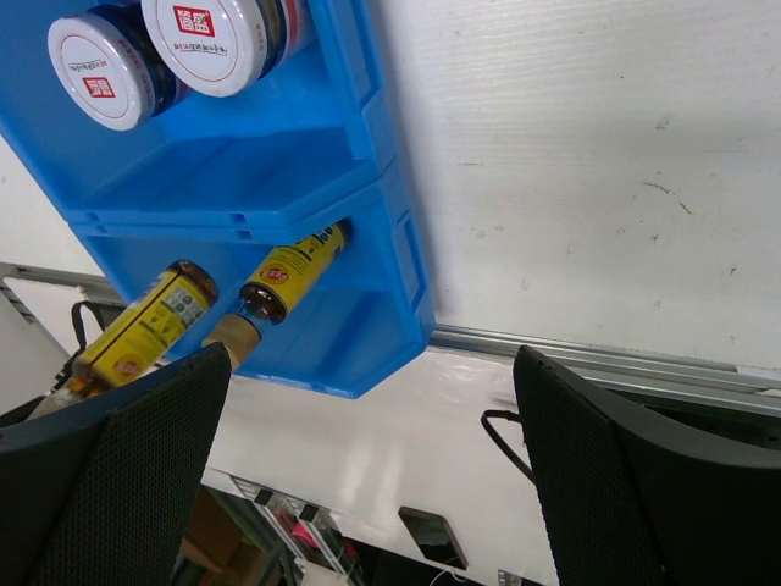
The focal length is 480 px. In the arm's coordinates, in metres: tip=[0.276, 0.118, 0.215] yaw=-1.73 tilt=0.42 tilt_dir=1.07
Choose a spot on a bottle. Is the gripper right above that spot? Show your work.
Bottle: at (221, 45)
Spot straight below the gripper: (514, 114)
Offset right in the image ≈ -0.123 m
Offset up in the image ≈ 0.050 m
Image right, in the arm's axes = (cos(yaw), sin(yaw)) = (cos(-1.73), sin(-1.73)) = (-0.159, -0.987)
Image up, in the arm's axes = (-sin(yaw), cos(yaw)) = (0.987, -0.159)
Move = offset right × image right + offset up × image up = -0.123 × (-0.159, -0.987) + 0.050 × (0.987, -0.159) = (0.069, 0.113) m
Target = tip + move = (0.276, 0.118) + (0.069, 0.113) = (0.345, 0.231) m
Distance to move = √(0.069² + 0.113²) = 0.132 m
Lined up (within 0.02 m)? 0.132 ≥ 0.02, so no
